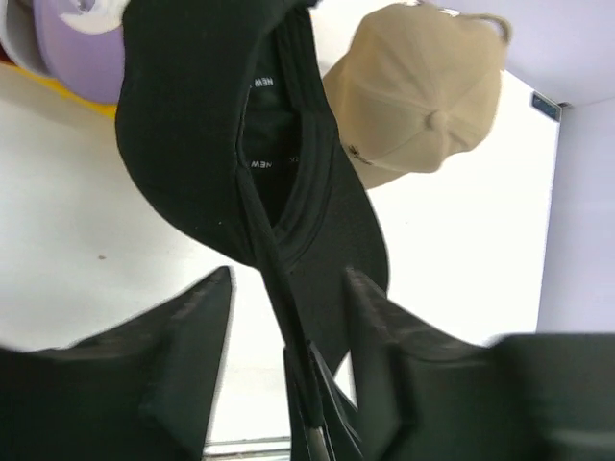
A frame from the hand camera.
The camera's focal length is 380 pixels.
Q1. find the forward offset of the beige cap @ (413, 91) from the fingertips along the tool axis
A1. 9 in more.

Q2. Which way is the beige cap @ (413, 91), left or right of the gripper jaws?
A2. The beige cap @ (413, 91)? right.

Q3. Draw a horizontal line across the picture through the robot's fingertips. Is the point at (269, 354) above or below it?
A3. The point at (269, 354) appears below the robot's fingertips in the picture.

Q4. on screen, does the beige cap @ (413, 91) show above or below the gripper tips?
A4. The beige cap @ (413, 91) appears above the gripper tips in the picture.

